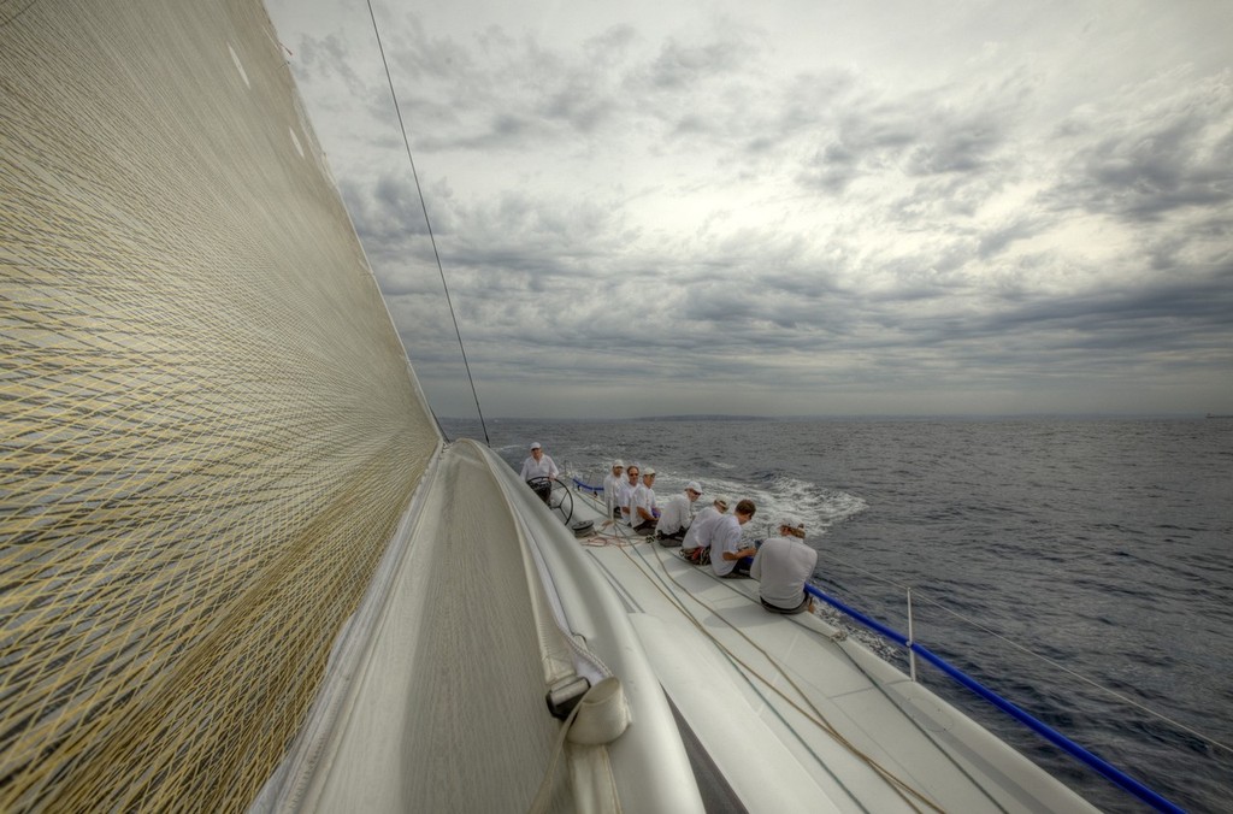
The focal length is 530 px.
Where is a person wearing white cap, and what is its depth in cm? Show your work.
Position in the image: (784, 568)
Opposite edges: (780, 612), (790, 515)
Apparent span = sqrt((790 - 780)**2 + (612 - 515)**2) = 98 px
True span ~ 84.0 cm
Distance from the camera = focal length * true span / apparent span = 530 * 84.0 / 98 = 454.3 cm
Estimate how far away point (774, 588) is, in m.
4.671
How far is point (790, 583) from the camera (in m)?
4.596
